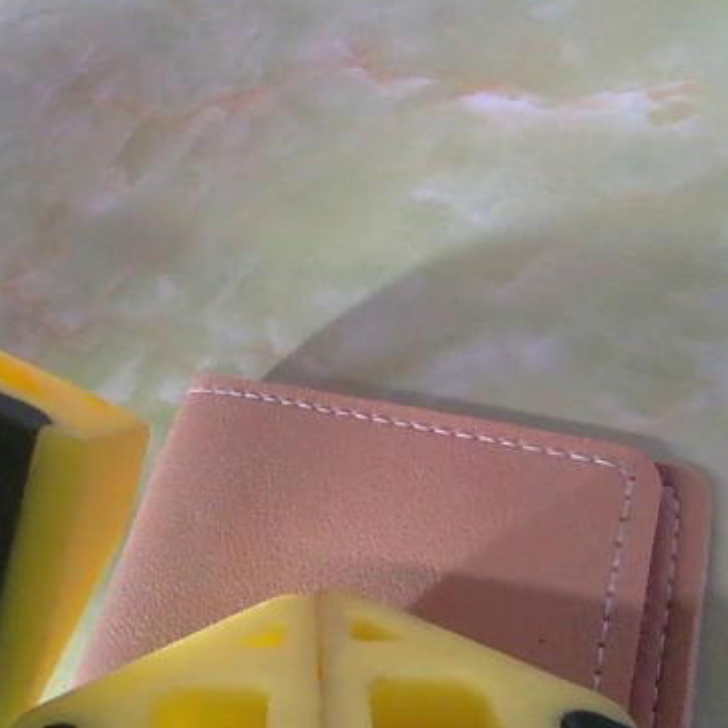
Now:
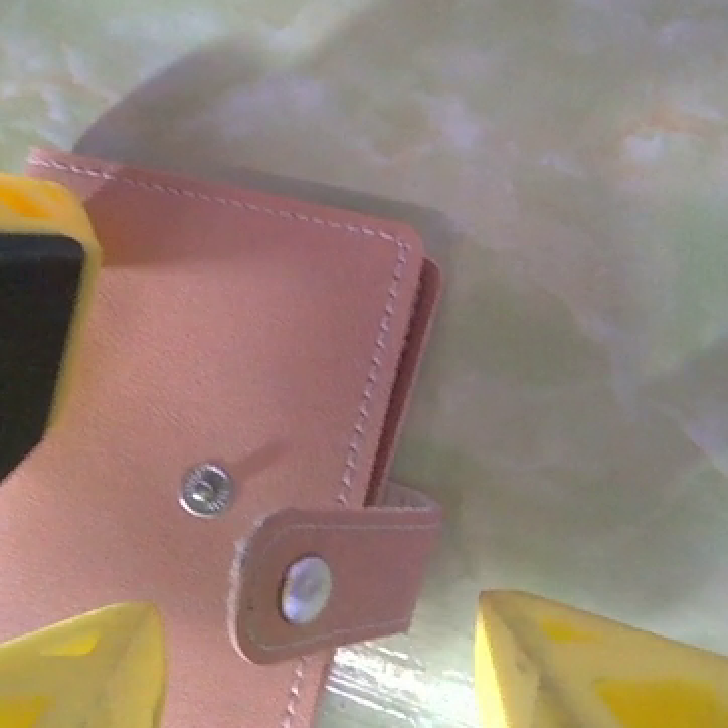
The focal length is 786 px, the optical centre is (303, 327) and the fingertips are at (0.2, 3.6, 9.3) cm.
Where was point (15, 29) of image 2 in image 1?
[222, 307]
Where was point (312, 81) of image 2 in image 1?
[541, 334]
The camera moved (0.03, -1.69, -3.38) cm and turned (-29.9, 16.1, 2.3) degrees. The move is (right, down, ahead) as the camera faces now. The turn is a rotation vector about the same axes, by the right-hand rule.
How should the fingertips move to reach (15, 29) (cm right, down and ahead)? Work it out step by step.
Same point in image 1: (222, 307)
Lens distortion: small
Corrected for the turn = (222, 307) rotated by (29.9, -16.1, -2.3) degrees = (-68, -167)
Parallax in y = -167 - 29 = -196 px
Pixels from centre = -167 - 327 = -494 px
Depth = (focal length · move down - pixels from centre · move ahead) / parallax = (786 · (-1.69) - (-494) · (-3.38)) / (-196) = (-1328.34 - 1669.72) / (-196) = -2998.06 / (-196) = 15.3 cm
Right of the camera = (x - centre x) · depth / focal length = (15 - 303) · 15.3 / 786 = -5.6 cm
Down from the camera = (y - centre y) · depth / focal length = (29 - 327) · 15.3 / 786 = -5.8 cm
From the fingertips = (right, down, depth) - fingertips = (-5.6, -5.8, 15.3) - (0.2, 3.6, 9.3) = (-5.8, -9.4, 6.0) cm
Between the fingers? no
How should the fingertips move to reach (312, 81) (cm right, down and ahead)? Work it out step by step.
Same point in image 1: (541, 334)
Lens distortion: small
Corrected for the turn = (541, 334) rotated by (29.9, -16.1, -2.3) degrees = (317, -114)
Parallax in y = -114 - 81 = -195 px
Pixels from centre = -114 - 327 = -441 px
Depth = (focal length · move down - pixels from centre · move ahead) / parallax = (786 · (-1.69) - (-441) · (-3.38)) / (-195) = (-1328.34 - 1490.58) / (-195) = -2818.92 / (-195) = 14.5 cm
Right of the camera = (x - centre x) · depth / focal length = (312 - 303) · 14.5 / 786 = 0.2 cm
Down from the camera = (y - centre y) · depth / focal length = (81 - 327) · 14.5 / 786 = -4.5 cm
From the fingertips = (right, down, depth) - fingertips = (0.2, -4.5, 14.5) - (0.2, 3.6, 9.3) = (0.0, -8.1, 5.2) cm
Between the fingers? no
